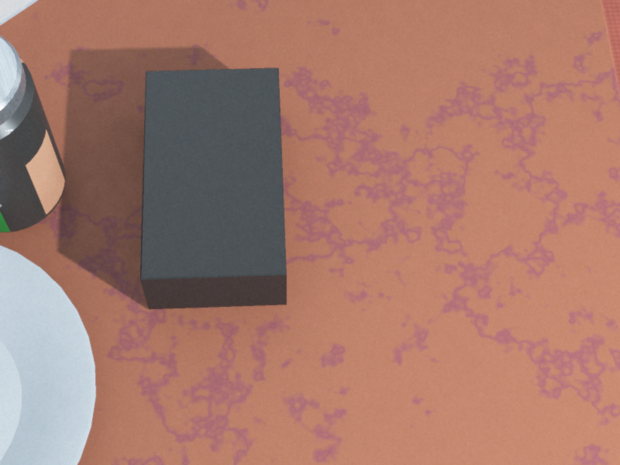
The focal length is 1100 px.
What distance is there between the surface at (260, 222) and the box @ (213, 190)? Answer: 35 millimeters
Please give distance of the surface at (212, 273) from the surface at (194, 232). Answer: 28 millimeters
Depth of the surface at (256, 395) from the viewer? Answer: 634 millimeters
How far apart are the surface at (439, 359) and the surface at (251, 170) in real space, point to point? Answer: 157 millimeters
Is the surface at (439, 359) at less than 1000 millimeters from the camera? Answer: yes
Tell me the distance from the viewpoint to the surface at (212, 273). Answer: 619 millimeters
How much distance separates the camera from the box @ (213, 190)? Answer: 643 millimeters
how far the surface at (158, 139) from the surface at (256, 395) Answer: 163 millimeters
